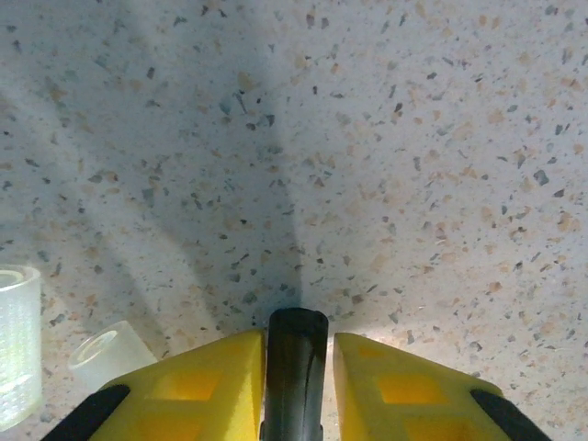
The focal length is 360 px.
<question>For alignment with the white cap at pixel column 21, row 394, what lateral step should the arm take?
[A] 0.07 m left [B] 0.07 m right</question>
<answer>[A]</answer>
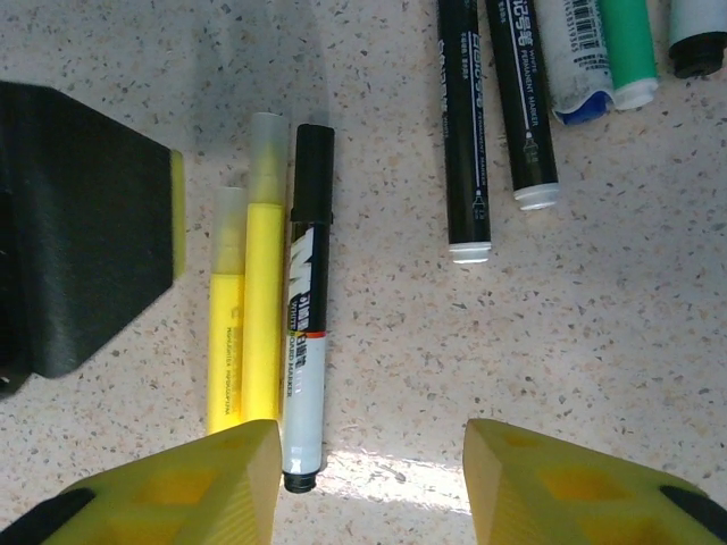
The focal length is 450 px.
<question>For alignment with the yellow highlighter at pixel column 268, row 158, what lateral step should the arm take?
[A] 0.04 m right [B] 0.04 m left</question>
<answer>[B]</answer>
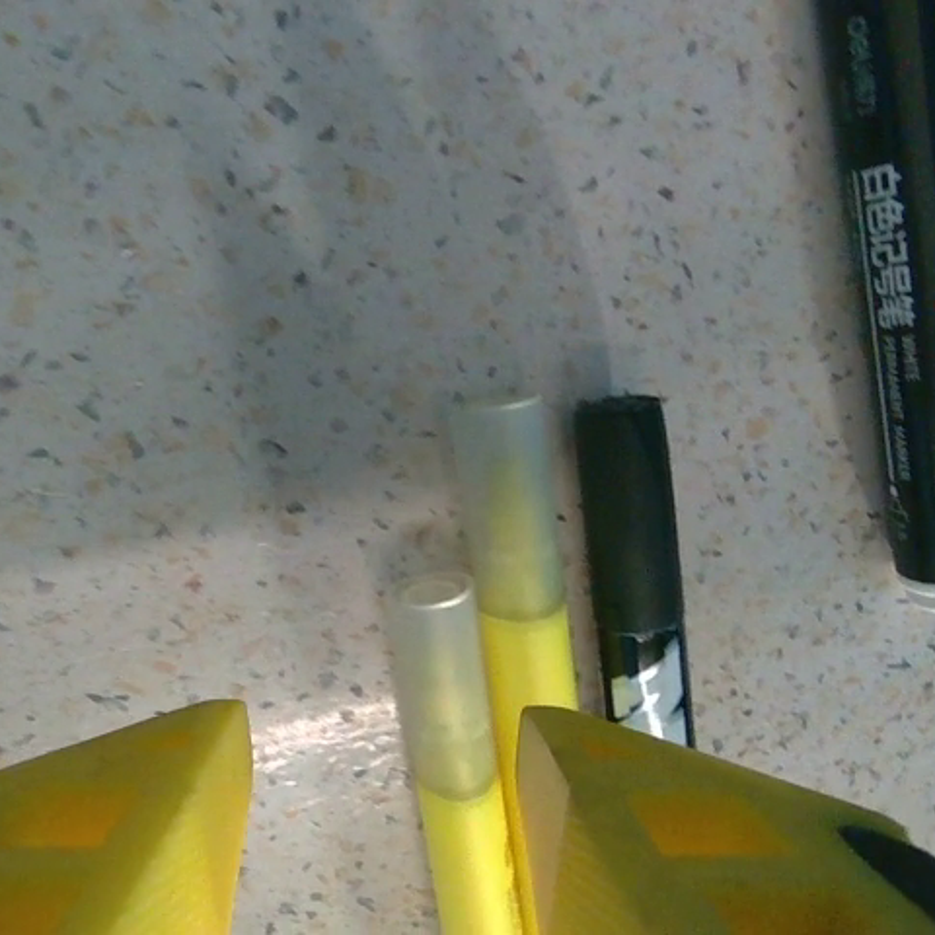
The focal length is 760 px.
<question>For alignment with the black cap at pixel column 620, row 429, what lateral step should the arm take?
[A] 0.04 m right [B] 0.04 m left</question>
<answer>[A]</answer>
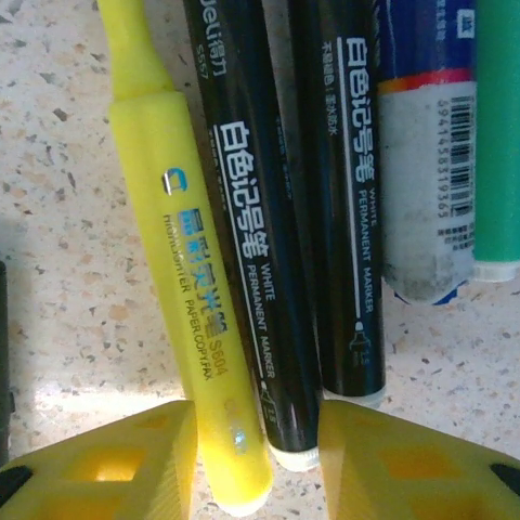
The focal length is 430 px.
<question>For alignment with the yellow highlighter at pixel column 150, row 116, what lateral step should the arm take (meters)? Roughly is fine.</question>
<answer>0.02 m left</answer>
